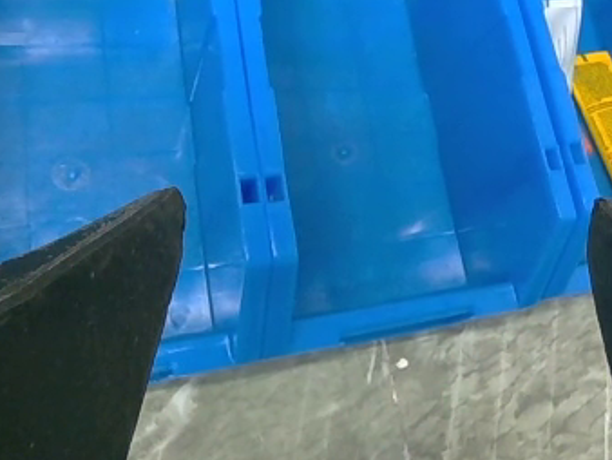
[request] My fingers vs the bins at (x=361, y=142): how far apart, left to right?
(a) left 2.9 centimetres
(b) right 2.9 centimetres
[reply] (a) left 2.9 centimetres
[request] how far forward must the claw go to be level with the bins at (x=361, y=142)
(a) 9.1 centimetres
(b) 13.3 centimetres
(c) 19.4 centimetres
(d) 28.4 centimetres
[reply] (c) 19.4 centimetres
